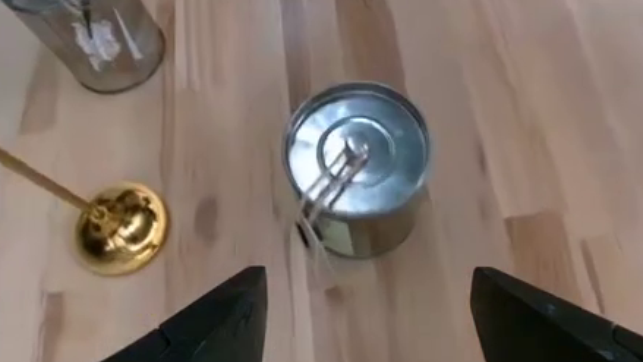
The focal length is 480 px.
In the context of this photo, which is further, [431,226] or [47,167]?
[47,167]

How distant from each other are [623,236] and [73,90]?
0.415 m

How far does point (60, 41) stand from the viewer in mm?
320

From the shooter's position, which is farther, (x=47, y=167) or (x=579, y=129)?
(x=47, y=167)

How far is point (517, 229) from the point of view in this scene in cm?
30.6

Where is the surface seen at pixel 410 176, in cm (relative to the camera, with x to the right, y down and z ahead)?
(4.4, -0.2, 23.4)

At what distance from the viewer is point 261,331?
0.320 feet

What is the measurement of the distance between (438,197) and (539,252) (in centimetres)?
7.3

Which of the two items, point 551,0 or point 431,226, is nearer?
point 431,226

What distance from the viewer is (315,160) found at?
24.3 cm

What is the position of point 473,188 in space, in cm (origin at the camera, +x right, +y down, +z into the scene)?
(10.4, 0.5, 31.9)

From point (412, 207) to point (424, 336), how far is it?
0.286 ft

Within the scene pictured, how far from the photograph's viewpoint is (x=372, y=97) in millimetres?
251

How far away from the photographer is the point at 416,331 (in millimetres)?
288

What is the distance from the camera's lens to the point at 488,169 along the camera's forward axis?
0.324 meters

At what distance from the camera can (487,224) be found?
1.014 feet

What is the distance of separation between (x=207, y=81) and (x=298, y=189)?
0.577 ft

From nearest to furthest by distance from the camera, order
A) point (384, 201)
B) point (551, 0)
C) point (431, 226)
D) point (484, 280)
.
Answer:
point (484, 280), point (384, 201), point (431, 226), point (551, 0)

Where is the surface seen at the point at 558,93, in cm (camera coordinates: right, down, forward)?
(17.2, -6.3, 34.0)

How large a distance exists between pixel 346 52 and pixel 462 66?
88 millimetres

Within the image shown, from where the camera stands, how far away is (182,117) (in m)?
0.364

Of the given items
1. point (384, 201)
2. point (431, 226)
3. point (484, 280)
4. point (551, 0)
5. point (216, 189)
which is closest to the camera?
point (484, 280)

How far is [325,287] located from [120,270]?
13.8cm
